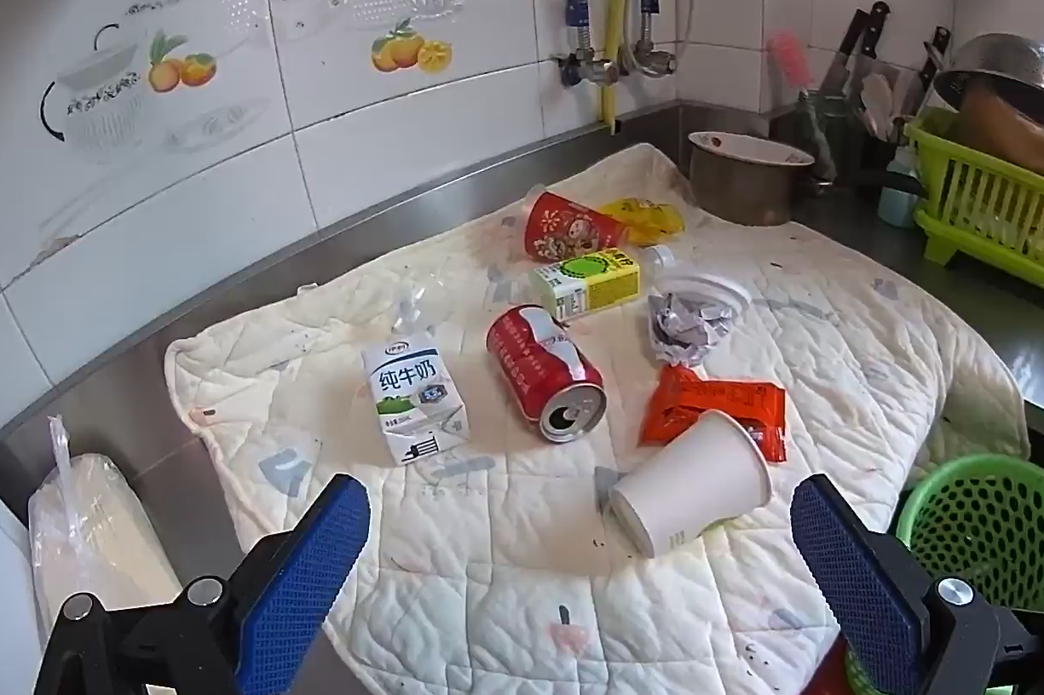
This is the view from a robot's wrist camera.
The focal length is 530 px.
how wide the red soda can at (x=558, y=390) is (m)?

0.058 m

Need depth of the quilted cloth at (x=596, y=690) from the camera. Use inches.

9.5 in

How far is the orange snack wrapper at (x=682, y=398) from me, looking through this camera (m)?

0.384 m

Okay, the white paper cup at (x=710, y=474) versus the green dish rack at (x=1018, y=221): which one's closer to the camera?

the white paper cup

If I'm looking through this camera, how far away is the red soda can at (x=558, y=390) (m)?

0.365 m

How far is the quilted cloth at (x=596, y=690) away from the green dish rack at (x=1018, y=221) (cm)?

69.0 cm

